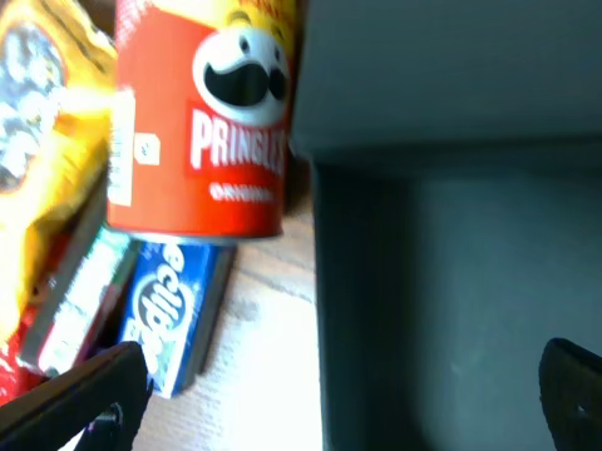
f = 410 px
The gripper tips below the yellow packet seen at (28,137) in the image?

yes

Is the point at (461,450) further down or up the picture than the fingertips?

down

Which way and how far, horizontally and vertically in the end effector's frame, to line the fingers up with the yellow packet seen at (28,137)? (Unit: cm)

left 14.6 centimeters / up 2.9 centimeters

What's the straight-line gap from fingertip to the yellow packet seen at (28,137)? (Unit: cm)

18.9 centimeters

